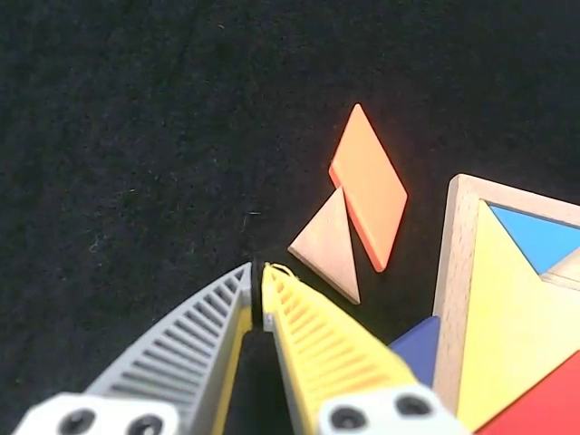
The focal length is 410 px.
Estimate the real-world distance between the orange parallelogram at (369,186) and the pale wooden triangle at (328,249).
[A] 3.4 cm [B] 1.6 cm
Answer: [A]
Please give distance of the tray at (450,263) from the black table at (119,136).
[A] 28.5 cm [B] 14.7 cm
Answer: [B]
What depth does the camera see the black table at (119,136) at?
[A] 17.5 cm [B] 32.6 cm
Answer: [A]
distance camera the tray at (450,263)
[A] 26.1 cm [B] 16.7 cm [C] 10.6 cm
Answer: [B]
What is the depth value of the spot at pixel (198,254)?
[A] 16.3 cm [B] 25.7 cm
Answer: [A]
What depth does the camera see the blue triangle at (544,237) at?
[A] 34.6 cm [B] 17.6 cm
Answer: [B]
